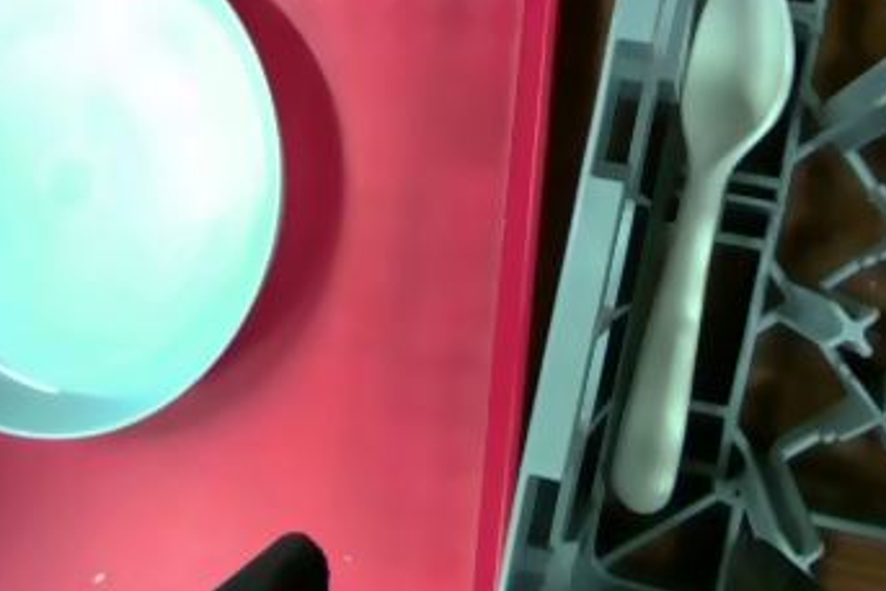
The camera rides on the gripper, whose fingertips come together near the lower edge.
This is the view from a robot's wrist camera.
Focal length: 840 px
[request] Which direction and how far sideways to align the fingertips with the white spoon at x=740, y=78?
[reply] Right: 6.0 cm
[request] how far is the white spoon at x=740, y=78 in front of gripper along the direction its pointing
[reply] Around 16.3 cm
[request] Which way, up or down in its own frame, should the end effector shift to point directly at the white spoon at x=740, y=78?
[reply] Up
